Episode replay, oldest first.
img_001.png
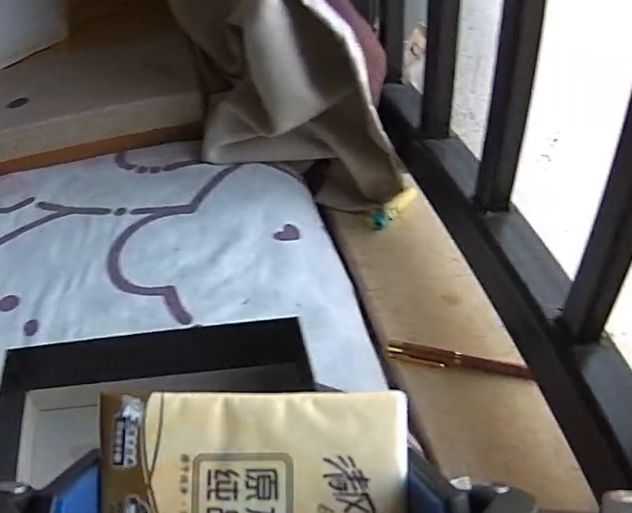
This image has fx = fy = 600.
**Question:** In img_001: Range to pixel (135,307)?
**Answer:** about 450 millimetres

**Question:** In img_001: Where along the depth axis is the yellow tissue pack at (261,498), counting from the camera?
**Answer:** about 108 millimetres

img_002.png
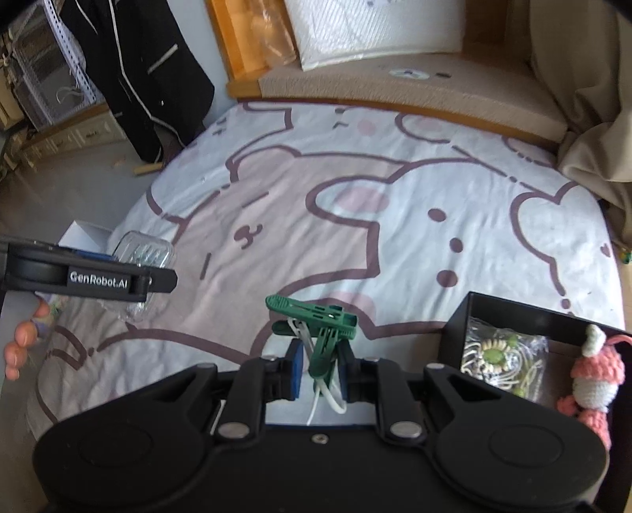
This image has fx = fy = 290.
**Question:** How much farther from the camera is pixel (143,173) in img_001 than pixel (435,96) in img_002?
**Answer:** 230 millimetres

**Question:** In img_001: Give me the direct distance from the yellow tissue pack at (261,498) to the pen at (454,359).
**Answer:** about 349 millimetres

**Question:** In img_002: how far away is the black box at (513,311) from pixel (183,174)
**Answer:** about 455 millimetres

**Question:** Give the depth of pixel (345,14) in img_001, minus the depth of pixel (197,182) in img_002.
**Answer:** 103 millimetres

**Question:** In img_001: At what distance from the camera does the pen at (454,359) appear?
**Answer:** about 436 millimetres

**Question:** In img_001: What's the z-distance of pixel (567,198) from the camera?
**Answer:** about 376 millimetres

